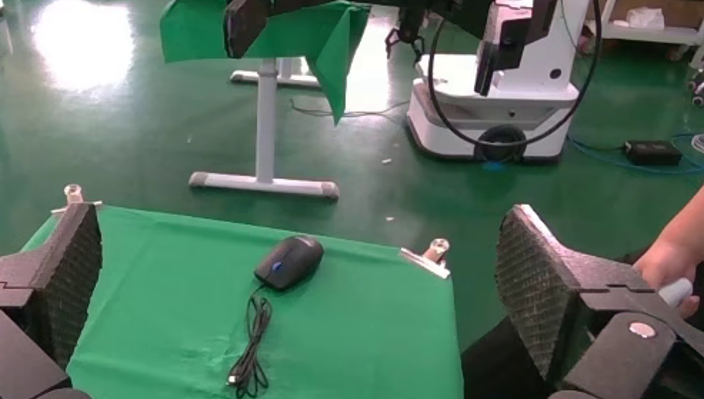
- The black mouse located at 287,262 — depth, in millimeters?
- Depth: 831 mm.
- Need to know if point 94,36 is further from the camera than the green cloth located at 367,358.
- Yep
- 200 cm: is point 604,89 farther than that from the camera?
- Yep
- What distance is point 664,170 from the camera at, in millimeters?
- Maybe 2860 mm.
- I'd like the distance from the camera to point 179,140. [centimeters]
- 272.7 cm.
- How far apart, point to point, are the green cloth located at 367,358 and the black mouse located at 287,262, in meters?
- Estimated: 0.170 m.
